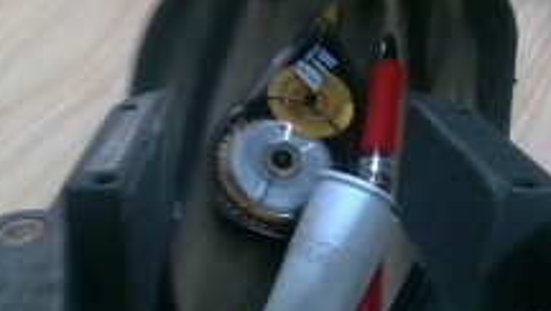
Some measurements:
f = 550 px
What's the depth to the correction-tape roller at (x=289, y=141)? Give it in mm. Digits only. 185
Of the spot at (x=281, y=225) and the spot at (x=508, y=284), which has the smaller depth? spot at (x=508, y=284)
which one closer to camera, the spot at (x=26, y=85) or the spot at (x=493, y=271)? spot at (x=493, y=271)
